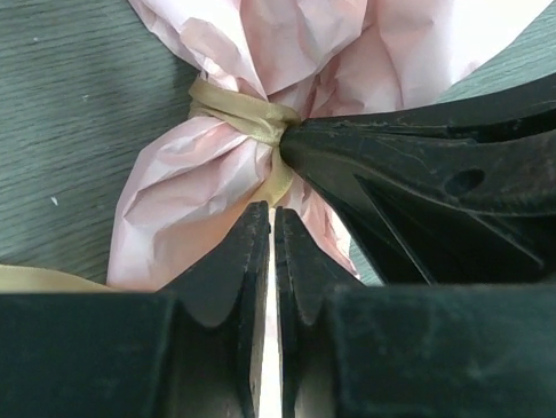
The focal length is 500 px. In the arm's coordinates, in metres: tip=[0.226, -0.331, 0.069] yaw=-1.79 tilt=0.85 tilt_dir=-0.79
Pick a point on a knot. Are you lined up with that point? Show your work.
Knot: at (259, 117)
Going straight down, the gripper lands at: (246, 205)
Error right in the picture: about 0.005 m
Error up in the picture: about 0.029 m
Picture right, in the arm's axes = (cos(yaw), sin(yaw)) = (cos(-1.79), sin(-1.79)) = (-0.217, -0.976)
Picture up, in the arm's axes = (-sin(yaw), cos(yaw)) = (0.976, -0.217)
Move = error right * picture right + error up * picture up = 0.005 * (-0.217, -0.976) + 0.029 * (0.976, -0.217) = (0.027, -0.011) m
Goal = tip + move = (0.226, -0.331) + (0.027, -0.011) = (0.253, -0.342) m
Distance to move = sqrt(0.027^2 + (-0.011)^2) = 0.029 m
Lined up (within 0.02 m)? 0.029 >= 0.02, so no
